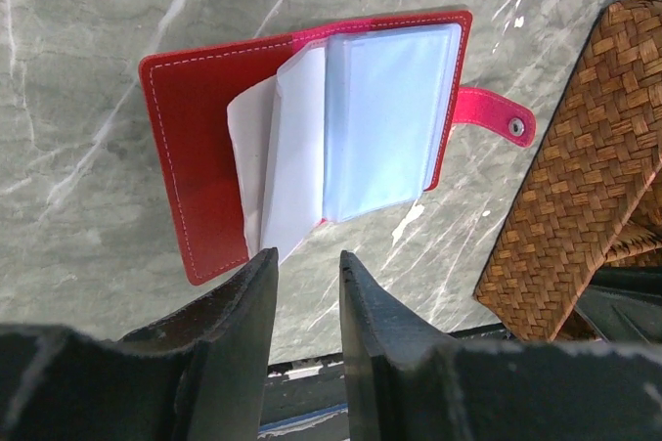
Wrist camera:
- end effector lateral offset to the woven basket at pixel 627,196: right by 18.9 cm
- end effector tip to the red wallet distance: 8.1 cm
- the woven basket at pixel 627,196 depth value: 25.4 cm
